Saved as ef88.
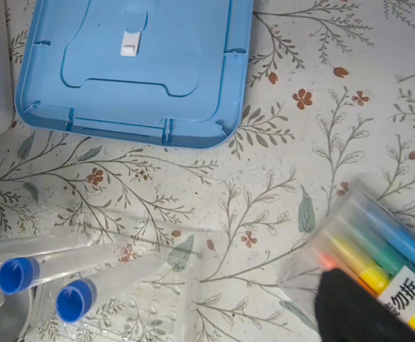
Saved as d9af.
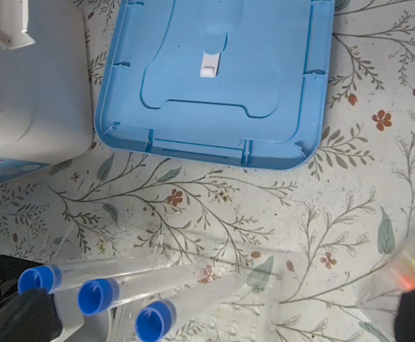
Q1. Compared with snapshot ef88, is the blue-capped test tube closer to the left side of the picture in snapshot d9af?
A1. No.

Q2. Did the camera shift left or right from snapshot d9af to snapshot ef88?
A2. Right.

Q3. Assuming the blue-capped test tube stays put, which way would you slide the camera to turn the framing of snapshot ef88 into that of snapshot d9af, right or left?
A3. Left.

